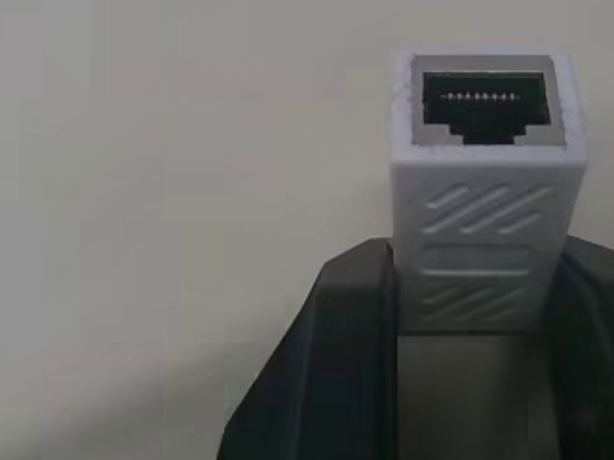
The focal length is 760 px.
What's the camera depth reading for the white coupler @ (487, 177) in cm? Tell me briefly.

The white coupler @ (487, 177) sits about 7.7 cm away.

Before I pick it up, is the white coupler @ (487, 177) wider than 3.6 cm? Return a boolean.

false

